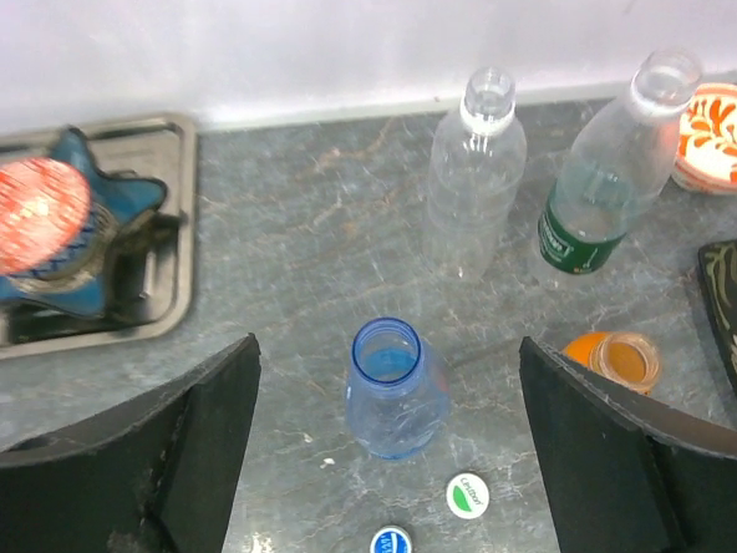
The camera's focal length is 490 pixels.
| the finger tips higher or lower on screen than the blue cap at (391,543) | Higher. |
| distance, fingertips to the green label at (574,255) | 25.4 cm. |
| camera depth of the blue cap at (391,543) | 34.9 cm. |
